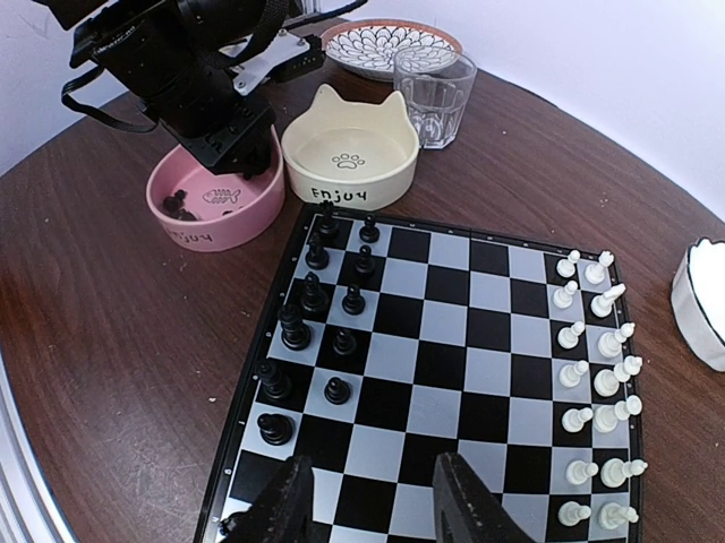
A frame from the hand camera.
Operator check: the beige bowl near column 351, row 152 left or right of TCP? Left, as far as I can tell.
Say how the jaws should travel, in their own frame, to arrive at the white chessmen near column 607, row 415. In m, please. Move the gripper 0.157 m right, 0.086 m down and 0.090 m forward.
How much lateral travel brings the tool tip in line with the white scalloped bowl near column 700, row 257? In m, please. Estimate: 0.323 m right.
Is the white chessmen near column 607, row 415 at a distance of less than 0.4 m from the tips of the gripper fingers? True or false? true
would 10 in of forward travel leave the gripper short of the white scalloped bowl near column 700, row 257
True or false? false
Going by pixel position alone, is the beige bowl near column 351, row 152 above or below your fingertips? In the shot, the beige bowl near column 351, row 152 is above the fingertips.
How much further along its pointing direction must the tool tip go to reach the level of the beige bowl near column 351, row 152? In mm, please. I'd say 324 mm.
